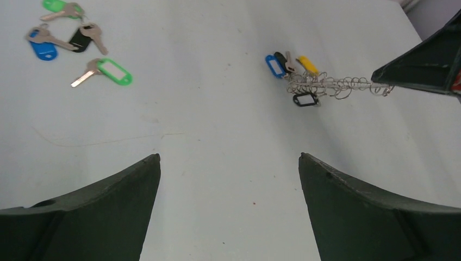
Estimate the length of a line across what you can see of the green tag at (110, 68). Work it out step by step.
Actual size: about 4.9 cm
Endpoints: (99, 60), (130, 83)
Size in pixels = sqrt((130 - 99)^2 + (83 - 60)^2) = 39 px
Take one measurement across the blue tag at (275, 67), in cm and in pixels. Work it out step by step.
Actual size: about 4.8 cm
Endpoints: (267, 55), (282, 77)
Size in pixels = sqrt((282 - 267)^2 + (77 - 55)^2) = 27 px
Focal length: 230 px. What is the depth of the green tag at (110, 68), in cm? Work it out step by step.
Distance from the camera = focal length * actual size / size in pixels = 230 * 4.9 / 39 = 28.9 cm
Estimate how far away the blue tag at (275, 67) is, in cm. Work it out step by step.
Distance from the camera = focal length * actual size / size in pixels = 230 * 4.8 / 27 = 40.9 cm
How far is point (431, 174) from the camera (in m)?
0.447
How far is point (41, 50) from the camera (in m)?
0.288
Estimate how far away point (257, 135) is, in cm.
34.9
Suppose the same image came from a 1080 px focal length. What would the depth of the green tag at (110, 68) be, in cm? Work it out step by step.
Distance from the camera = focal length * actual size / size in pixels = 1080 * 4.9 / 39 = 135.7 cm
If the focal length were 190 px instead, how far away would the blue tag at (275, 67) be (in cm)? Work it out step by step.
Distance from the camera = focal length * actual size / size in pixels = 190 * 4.8 / 27 = 33.8 cm
